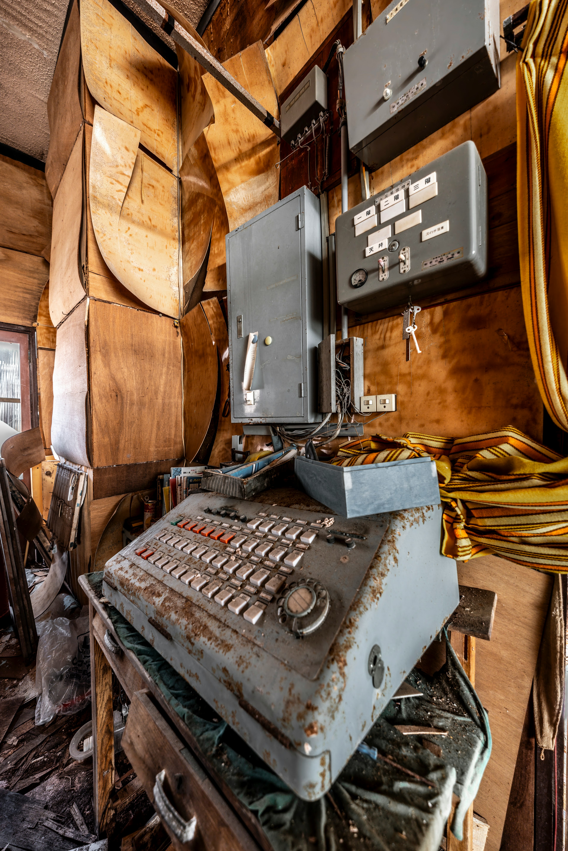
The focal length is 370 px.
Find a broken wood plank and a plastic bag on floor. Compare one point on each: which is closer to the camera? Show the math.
Broken wood plank: pixel (474, 613), depth ≈ 66.6 cm
Plastic bag on floor: pixel (62, 668), depth ≈ 121.3 cm
Comparison: 66.6 < 121.3
Closer: broken wood plank
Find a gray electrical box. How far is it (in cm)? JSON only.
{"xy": [276, 312], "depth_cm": 112.1}
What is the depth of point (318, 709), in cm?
40.8
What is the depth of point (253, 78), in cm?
133.3
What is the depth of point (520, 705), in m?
0.741
